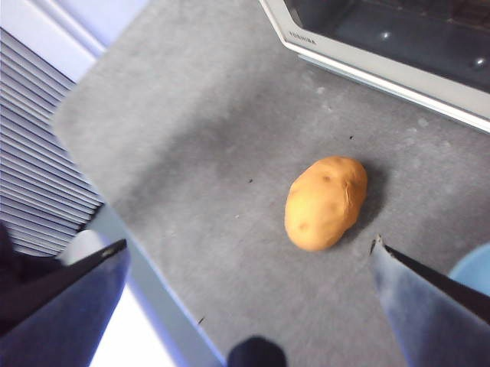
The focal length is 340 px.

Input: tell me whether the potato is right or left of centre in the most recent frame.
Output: Right
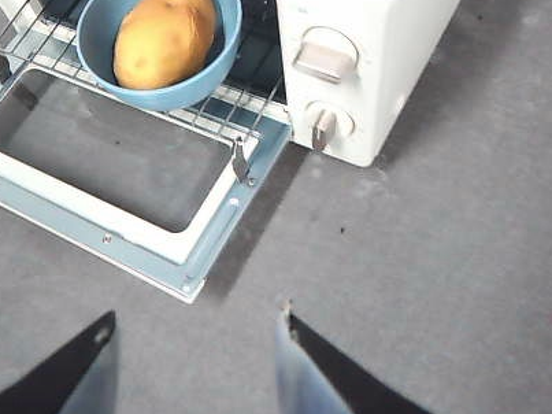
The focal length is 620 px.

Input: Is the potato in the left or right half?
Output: Left
